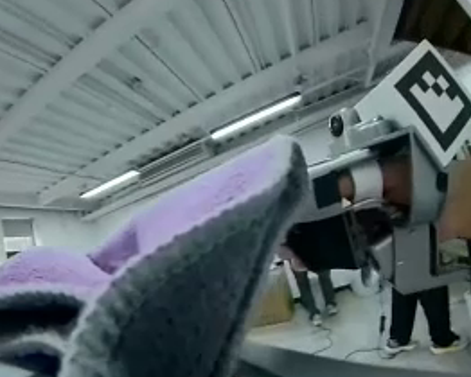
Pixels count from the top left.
Give me the range from the camera to point (112, 157).
[1] 1.67 m
[2] 3.64 m

[2]

Less than 5 m between the lens and point (291, 53)?
[1] Yes
[2] No

[1]

Tell me the distance from the camera to point (354, 94).
[1] 7.22 m
[2] 4.13 m

[2]

So which is further, point (74, 5) or point (159, 20)?
[1] point (159, 20)
[2] point (74, 5)

[1]

Roughly how much farther back than point (139, 44) is point (56, 236)?
[1] 0.48 m
[2] 0.23 m
[3] 0.99 m
[4] 2.06 m

[4]

